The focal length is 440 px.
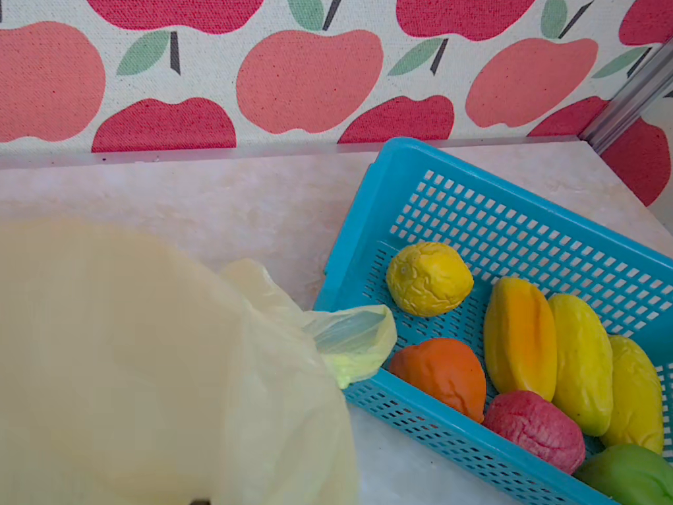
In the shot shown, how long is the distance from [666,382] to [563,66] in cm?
41.7

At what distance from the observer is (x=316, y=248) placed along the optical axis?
1.656ft

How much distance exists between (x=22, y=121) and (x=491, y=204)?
1.654 feet

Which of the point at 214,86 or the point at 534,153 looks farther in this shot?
the point at 534,153

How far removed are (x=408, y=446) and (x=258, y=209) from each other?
0.270 meters

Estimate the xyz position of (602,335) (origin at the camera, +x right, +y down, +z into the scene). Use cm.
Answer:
(23.4, 7.4, 49.7)

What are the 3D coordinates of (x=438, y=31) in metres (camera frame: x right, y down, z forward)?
(0.111, -0.247, 0.597)

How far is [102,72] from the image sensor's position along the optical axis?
428mm

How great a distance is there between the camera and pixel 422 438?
0.401 m

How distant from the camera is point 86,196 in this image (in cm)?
42.6

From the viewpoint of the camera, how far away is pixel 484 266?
543mm

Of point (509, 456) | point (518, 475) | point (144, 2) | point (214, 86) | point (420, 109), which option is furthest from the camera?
point (420, 109)

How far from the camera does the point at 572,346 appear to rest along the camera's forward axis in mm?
479

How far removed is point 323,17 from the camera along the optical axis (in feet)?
1.665

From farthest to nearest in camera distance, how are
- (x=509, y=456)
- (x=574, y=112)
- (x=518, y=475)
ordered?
(x=574, y=112)
(x=518, y=475)
(x=509, y=456)

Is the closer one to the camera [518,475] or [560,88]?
[518,475]

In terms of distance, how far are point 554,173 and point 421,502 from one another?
0.516 metres

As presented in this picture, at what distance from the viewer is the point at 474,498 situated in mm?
412

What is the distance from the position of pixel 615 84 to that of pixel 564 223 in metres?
0.419

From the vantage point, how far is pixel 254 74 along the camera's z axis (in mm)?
518

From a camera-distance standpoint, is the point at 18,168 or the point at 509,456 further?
the point at 18,168

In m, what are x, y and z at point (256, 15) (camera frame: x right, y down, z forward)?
(-0.087, -0.233, 0.468)

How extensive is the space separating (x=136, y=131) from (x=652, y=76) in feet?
2.440
